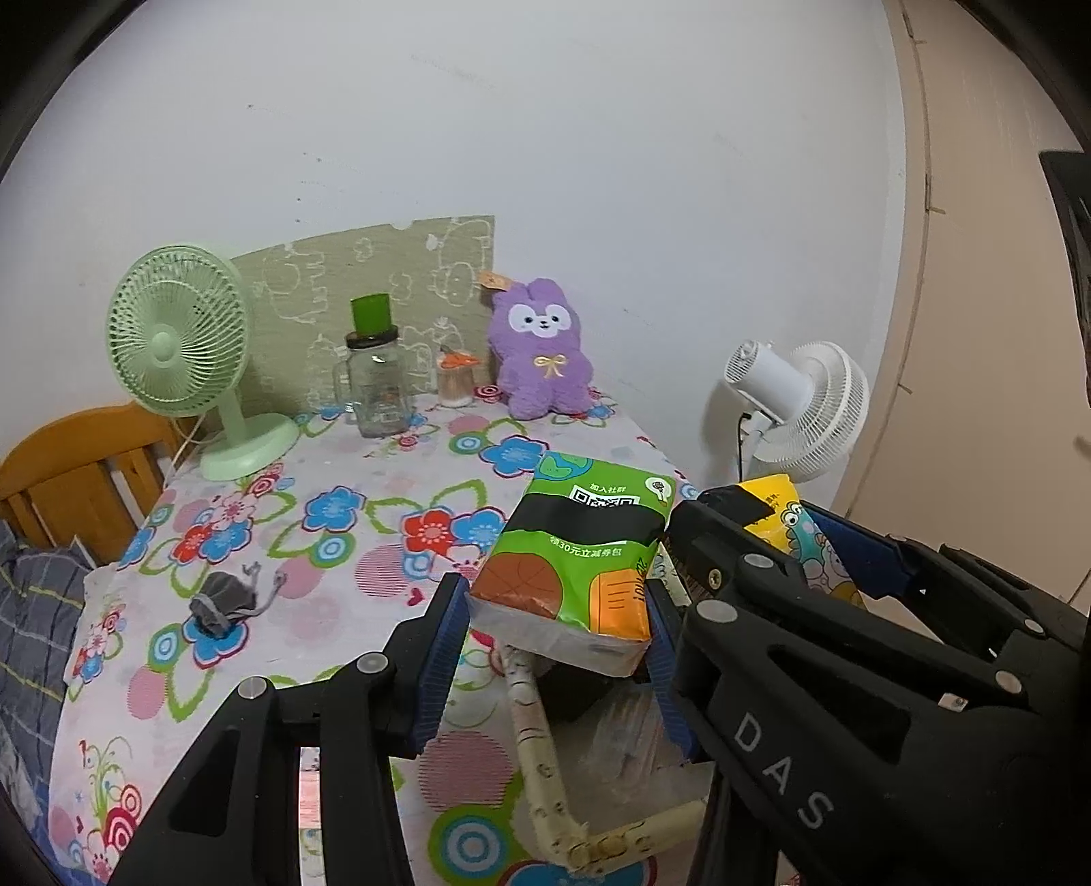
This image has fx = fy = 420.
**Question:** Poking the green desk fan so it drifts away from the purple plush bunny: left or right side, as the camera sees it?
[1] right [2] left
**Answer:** 1

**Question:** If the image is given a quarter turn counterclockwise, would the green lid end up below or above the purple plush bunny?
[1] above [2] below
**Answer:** 2

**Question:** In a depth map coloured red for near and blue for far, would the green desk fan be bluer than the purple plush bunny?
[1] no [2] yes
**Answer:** 1

